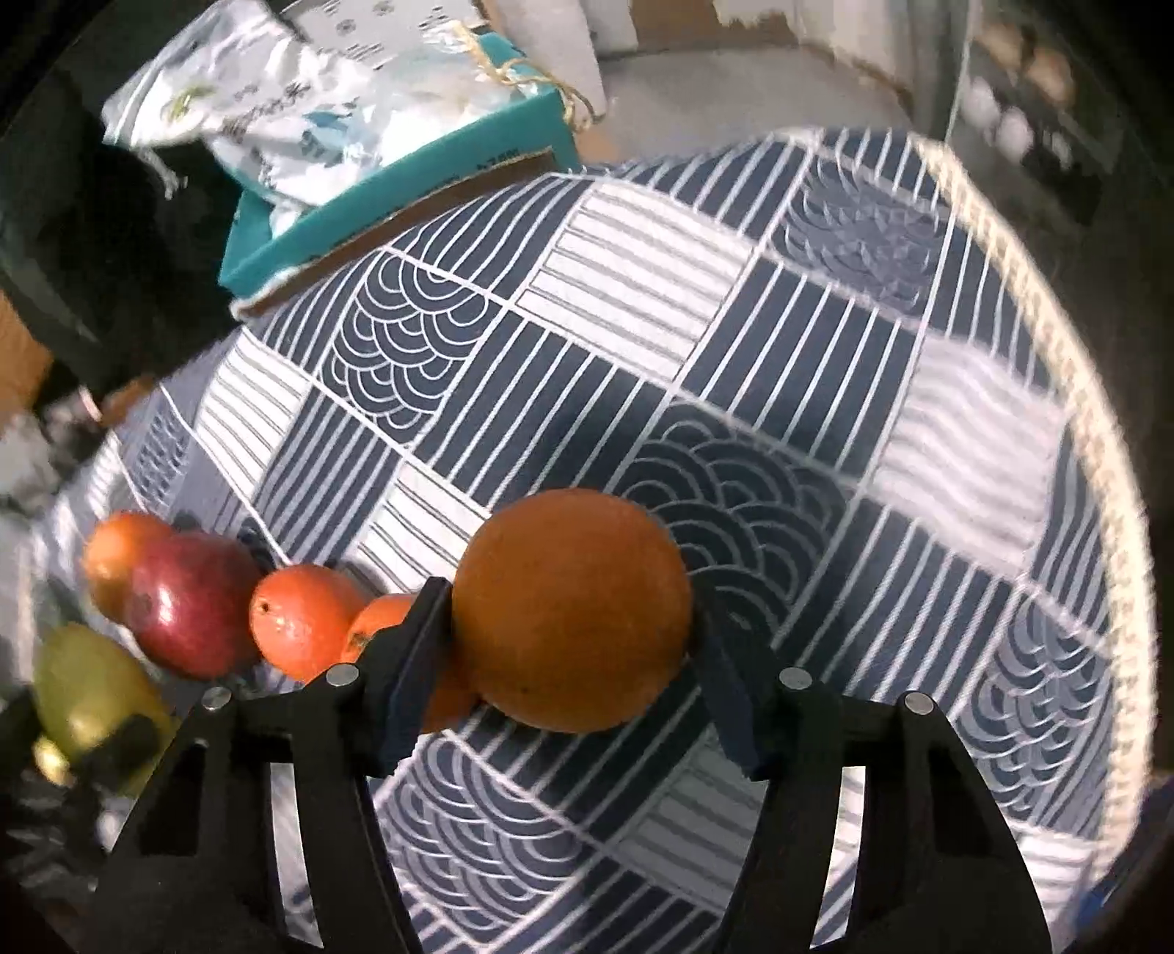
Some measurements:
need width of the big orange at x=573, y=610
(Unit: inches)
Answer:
2.2 in
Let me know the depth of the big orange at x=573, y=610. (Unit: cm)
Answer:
8.8 cm
